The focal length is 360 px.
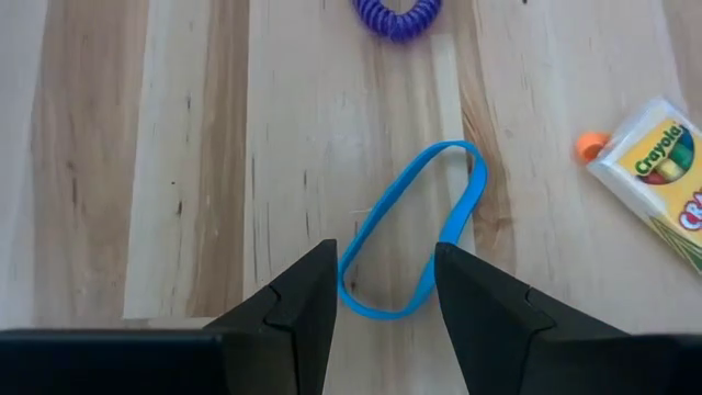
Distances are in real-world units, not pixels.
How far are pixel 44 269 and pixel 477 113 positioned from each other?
180 millimetres

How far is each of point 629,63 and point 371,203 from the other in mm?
127

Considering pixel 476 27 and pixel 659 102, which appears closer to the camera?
pixel 659 102

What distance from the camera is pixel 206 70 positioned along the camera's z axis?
0.488 feet

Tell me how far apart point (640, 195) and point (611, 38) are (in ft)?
0.246

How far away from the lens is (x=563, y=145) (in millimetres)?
143

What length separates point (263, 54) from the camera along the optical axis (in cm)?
15.0

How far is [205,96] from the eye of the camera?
0.147 metres

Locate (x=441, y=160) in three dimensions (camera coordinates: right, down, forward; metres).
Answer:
(0.035, -0.016, 0.142)

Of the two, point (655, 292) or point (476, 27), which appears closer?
point (655, 292)

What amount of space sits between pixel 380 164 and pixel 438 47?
2.28 inches

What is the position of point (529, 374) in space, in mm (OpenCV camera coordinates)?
(29, 29, 59)

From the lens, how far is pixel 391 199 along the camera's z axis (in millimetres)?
138

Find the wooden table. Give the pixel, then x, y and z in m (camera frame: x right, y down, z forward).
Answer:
(165, 165), at (-0.075, -0.014, 0.141)

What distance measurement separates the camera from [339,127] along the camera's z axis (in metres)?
0.144

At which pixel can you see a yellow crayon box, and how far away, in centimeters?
(658, 175), 12.4 centimeters

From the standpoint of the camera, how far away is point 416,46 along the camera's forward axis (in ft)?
0.496

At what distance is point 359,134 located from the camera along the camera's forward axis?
0.144m
